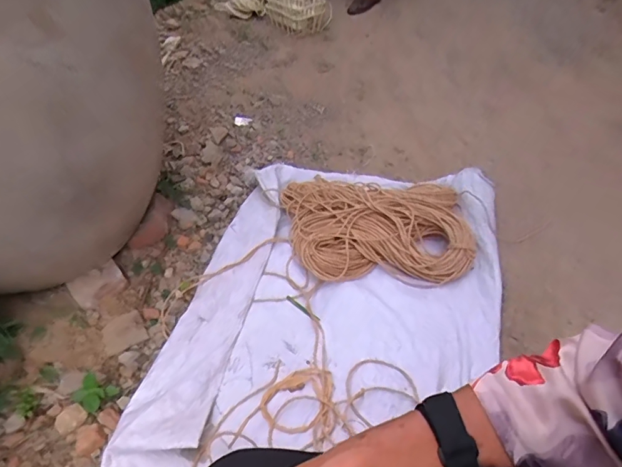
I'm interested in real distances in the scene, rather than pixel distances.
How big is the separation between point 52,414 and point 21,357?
0.546ft

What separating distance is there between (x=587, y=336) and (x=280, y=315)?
804 millimetres

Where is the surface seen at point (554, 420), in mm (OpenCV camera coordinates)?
(170, 130, 313)

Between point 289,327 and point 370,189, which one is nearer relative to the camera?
point 289,327

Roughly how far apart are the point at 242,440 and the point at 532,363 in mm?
658

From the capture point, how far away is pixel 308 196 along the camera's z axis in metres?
1.246

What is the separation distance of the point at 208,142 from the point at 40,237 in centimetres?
73.1

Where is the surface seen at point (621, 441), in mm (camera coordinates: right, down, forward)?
(203, 136, 294)

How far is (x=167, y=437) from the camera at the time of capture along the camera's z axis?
83.4cm

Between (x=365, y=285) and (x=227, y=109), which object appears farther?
(x=227, y=109)

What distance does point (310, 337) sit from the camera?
1.042 metres

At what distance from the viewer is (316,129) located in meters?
1.646

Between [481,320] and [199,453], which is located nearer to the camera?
[199,453]

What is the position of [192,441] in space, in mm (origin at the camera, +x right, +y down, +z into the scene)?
(-221, 388, 837)

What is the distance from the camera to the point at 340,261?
3.716 ft

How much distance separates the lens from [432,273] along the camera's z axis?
111.5cm

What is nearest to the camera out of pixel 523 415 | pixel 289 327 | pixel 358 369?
pixel 523 415

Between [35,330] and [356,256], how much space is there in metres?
0.802

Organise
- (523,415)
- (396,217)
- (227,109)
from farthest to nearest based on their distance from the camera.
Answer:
1. (227,109)
2. (396,217)
3. (523,415)

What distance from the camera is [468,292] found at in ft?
3.529

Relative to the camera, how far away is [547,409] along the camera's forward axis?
12.35 inches

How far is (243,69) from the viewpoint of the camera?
6.614 feet

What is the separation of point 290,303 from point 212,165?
61.7cm
